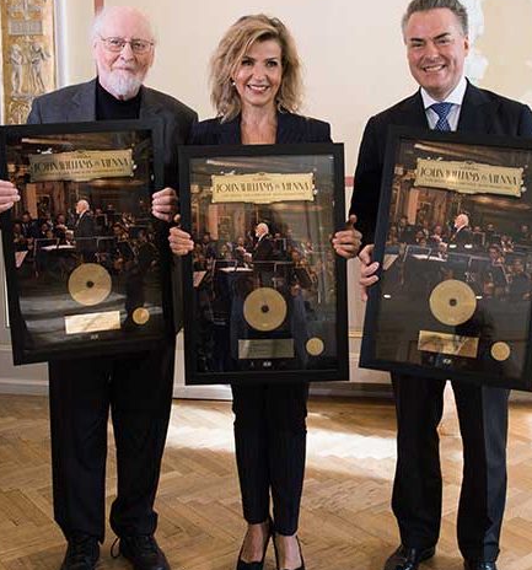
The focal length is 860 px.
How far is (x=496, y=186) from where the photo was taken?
1.96 metres

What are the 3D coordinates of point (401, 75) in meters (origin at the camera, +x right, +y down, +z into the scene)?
(0.61, -0.94, 3.83)

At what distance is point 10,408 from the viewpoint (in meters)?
3.99

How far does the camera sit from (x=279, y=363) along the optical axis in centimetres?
212

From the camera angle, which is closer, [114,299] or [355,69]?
[114,299]

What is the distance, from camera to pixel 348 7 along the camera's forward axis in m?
3.82

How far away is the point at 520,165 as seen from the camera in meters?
1.95

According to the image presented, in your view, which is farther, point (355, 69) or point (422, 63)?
point (355, 69)

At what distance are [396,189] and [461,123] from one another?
258 mm

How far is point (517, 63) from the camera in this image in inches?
148

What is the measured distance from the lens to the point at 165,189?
2131 mm

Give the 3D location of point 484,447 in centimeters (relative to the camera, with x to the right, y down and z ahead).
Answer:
(56, 41, 218)

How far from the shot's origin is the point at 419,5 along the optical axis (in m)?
2.08

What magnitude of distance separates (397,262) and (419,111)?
1.32 ft

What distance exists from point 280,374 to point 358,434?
5.19ft

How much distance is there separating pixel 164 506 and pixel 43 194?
1.27 metres

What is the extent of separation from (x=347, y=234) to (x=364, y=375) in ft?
6.90

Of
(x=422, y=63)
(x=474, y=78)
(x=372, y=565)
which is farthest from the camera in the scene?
(x=474, y=78)

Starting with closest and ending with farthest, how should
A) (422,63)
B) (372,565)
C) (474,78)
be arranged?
(422,63)
(372,565)
(474,78)

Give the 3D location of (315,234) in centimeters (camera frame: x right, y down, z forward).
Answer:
(12, -12, 208)

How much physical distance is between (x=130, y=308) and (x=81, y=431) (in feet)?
1.25

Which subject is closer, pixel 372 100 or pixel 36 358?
pixel 36 358

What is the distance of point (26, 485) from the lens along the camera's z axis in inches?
122
